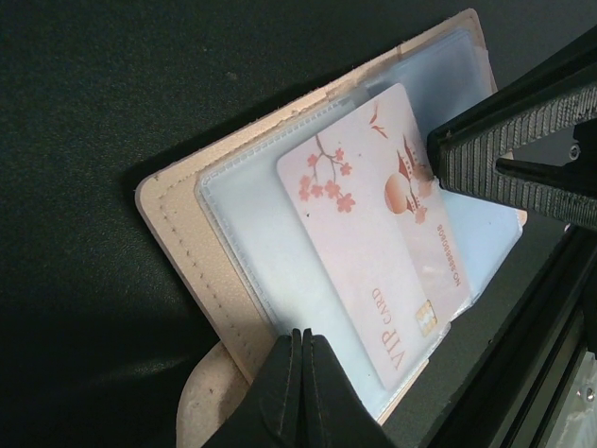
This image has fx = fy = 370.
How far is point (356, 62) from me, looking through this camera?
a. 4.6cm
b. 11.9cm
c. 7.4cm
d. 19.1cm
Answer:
b
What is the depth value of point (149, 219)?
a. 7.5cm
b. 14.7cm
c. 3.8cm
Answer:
a
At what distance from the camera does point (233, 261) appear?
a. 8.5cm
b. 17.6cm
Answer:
a
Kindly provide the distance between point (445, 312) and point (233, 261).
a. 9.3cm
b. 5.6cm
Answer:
a
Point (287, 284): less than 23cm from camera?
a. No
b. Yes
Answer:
b
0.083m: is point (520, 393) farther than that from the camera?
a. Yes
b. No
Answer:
a
